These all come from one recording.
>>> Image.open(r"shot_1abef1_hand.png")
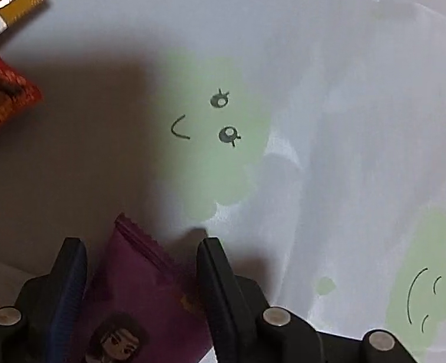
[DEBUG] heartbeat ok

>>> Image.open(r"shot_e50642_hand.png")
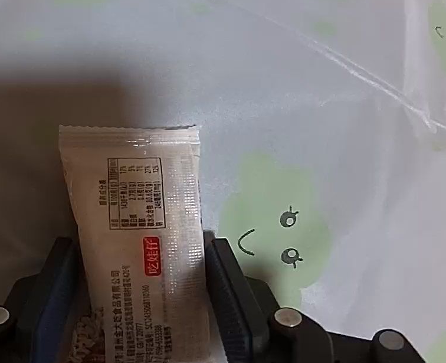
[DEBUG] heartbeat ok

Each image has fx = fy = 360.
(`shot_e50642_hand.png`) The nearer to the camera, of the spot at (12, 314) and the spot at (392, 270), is the spot at (12, 314).
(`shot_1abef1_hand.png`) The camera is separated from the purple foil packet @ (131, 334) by 11.3 cm.
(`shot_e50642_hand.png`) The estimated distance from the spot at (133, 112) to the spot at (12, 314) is 8.7 cm.
